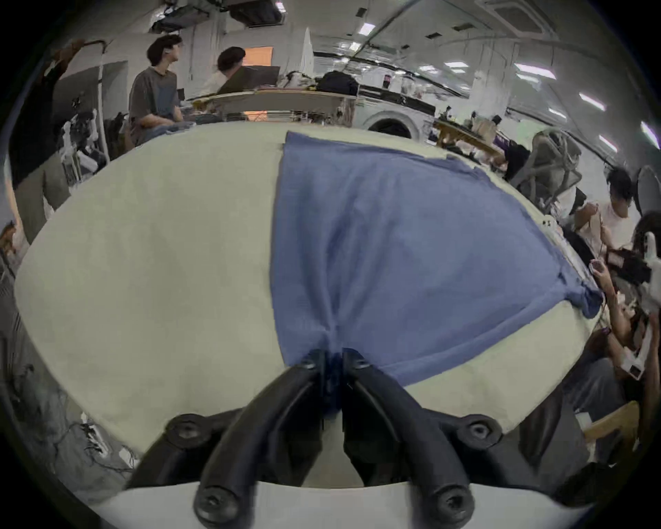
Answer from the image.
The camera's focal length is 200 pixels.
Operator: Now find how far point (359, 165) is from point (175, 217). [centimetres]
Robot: Around 28.2 centimetres.
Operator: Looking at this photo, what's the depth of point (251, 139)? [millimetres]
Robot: About 413 millimetres from the camera.
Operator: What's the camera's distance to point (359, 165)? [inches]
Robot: About 11.9 inches.
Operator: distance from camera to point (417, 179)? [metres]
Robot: It's about 0.307 metres away.
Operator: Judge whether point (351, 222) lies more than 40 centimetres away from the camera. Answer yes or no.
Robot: No
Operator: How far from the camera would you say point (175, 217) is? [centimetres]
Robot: The depth is 16.5 centimetres.
